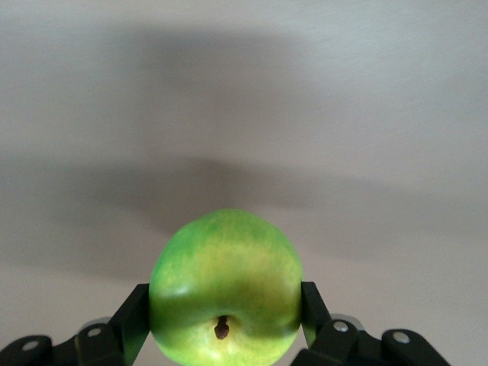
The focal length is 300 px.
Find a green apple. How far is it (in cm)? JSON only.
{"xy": [226, 284], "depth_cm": 12.6}
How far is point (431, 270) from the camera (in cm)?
27.7
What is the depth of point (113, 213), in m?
0.281
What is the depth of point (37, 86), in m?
0.237
